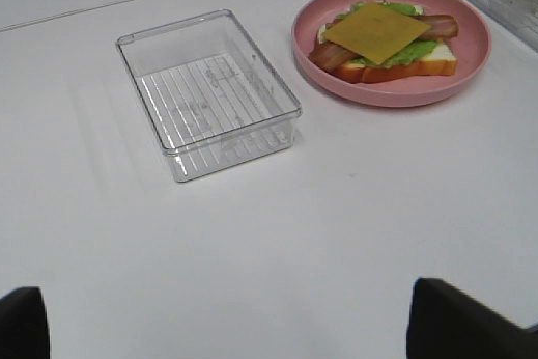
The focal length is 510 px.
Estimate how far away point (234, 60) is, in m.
0.593
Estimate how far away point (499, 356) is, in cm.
8.6
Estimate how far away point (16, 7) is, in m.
0.700
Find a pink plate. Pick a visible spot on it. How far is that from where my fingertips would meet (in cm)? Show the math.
Where the fingertips would meet: at (224, 318), depth ≈ 12.1 cm
Pink plate: at (415, 91), depth ≈ 50.3 cm
Ahead = object depth − fingertip depth = 50.3 − 12.1 = 38.2 cm
Right of the fingertips ≈ 18.6 cm
Down from the fingertips ≈ -12.2 cm
Straight-line distance = √(ahead² + right² + down²) = √(38.2² + 18.6² + (-12.2)²) = 44.2 cm
